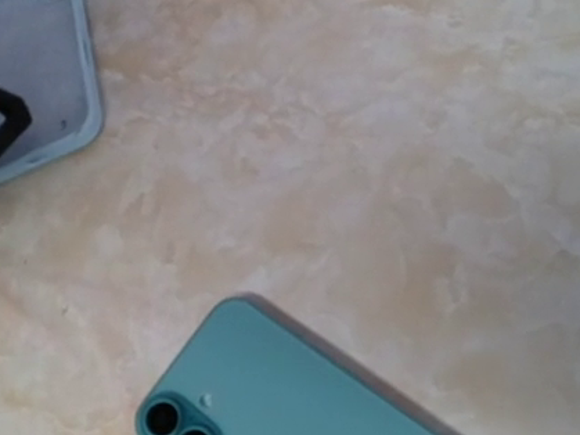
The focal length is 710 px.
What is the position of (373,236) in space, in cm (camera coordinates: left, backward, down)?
(-3.4, -28.5, 0.8)

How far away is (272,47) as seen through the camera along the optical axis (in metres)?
0.336

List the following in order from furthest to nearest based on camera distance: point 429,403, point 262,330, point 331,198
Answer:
point 331,198, point 262,330, point 429,403

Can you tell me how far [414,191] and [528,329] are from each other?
72 mm

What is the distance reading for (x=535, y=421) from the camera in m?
0.241

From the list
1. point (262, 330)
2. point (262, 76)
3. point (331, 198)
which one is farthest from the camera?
point (262, 76)

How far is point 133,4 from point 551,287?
0.260 m

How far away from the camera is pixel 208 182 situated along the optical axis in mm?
316

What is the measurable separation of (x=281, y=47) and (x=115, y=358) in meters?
0.164

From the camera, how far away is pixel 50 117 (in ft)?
1.172

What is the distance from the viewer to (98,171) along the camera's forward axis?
335mm

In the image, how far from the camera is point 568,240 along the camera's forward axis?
0.864ft

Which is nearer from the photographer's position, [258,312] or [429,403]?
[429,403]

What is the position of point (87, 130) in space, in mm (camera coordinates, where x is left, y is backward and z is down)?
(101, -344, -44)

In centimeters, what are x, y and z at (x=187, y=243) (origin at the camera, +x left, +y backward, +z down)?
(4.5, -30.6, 1.1)

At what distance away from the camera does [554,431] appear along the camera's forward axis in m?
0.238

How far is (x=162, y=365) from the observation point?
28.7 cm

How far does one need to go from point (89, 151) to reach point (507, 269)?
20.5cm

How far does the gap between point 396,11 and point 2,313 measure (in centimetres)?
23.6

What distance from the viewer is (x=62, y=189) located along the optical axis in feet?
1.106

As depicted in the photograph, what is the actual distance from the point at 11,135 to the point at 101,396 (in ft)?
0.425

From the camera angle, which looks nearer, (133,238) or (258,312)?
(258,312)

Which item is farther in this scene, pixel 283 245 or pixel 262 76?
pixel 262 76
